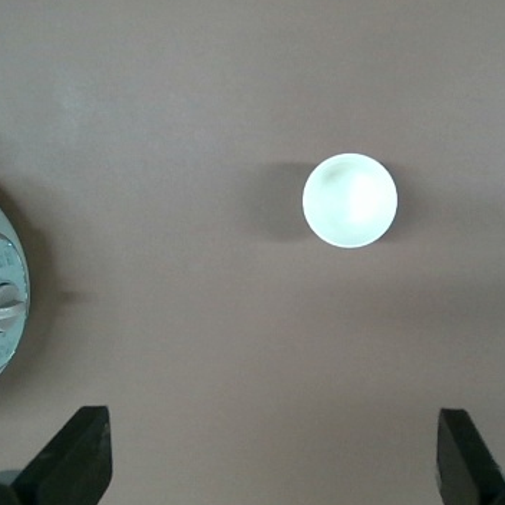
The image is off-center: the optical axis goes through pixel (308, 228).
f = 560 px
**Question:** Taking the point where the gripper's fingers meet when closed as the origin, give the x, y, z location of the white cup in metres along the camera axes, x right, y up, z backward.
**Answer:** [0.046, 0.092, -0.308]

